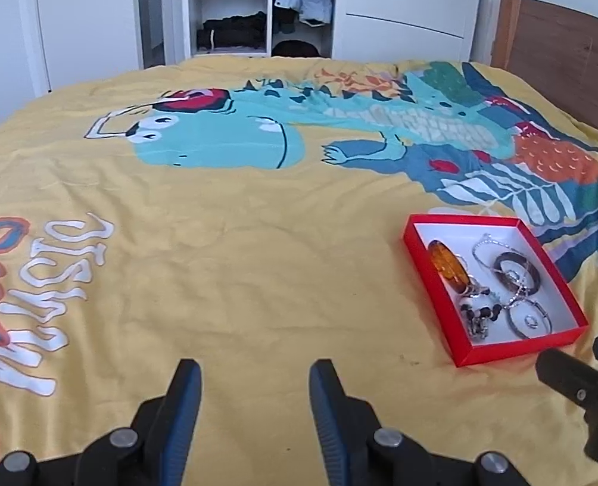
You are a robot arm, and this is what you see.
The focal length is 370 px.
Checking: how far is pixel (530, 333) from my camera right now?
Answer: About 37.4 cm.
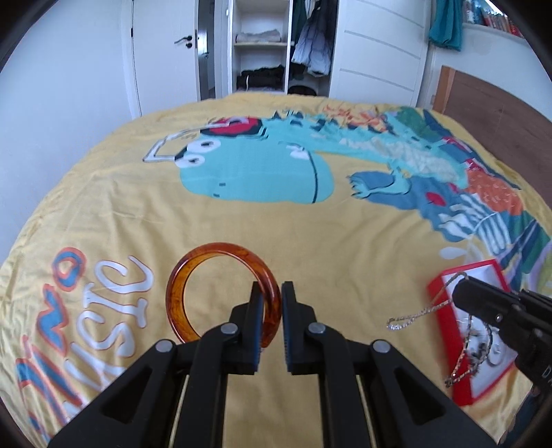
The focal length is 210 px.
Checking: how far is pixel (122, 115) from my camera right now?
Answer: About 145.2 cm.
